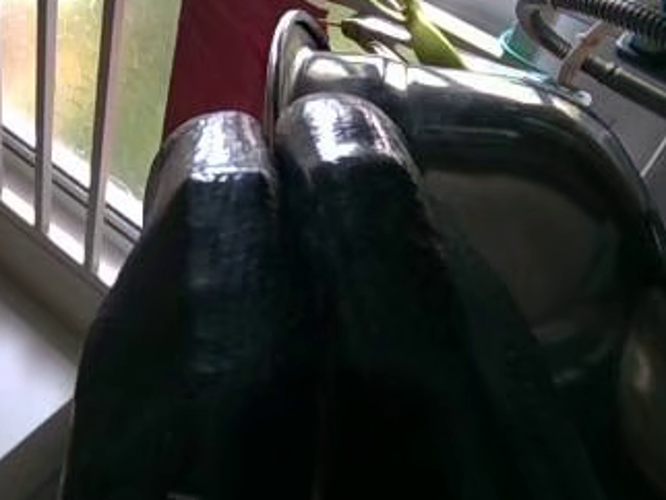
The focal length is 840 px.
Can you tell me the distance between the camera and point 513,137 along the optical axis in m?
0.119

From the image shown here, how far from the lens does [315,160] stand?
7.5 cm

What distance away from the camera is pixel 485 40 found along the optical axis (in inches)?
25.44

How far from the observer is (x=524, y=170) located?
4.68 inches

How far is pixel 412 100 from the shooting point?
11.8cm

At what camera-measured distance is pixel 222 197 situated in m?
0.070

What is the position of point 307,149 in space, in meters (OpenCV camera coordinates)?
(-0.003, -0.009, 0.078)

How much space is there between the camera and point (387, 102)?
0.117 m

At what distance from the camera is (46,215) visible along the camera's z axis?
1341 millimetres

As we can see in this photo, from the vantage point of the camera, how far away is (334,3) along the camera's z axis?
705 mm

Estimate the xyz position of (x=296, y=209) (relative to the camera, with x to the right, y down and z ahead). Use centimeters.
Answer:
(-0.3, -0.4, 7.2)

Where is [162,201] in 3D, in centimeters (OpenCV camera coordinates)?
(-1.5, -0.4, 7.1)
